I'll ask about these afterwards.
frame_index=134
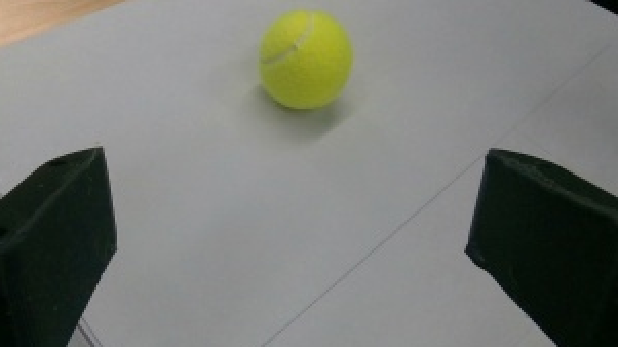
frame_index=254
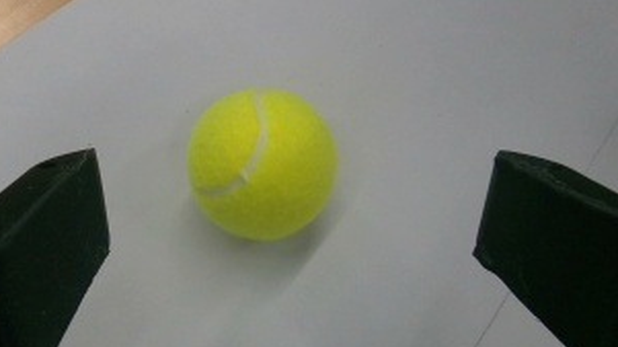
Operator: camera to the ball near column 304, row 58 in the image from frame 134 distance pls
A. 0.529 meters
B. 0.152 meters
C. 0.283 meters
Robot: C. 0.283 meters
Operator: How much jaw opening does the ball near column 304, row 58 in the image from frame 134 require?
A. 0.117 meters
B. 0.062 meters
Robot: B. 0.062 meters
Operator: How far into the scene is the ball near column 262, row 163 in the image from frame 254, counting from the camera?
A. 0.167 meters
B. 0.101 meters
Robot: A. 0.167 meters
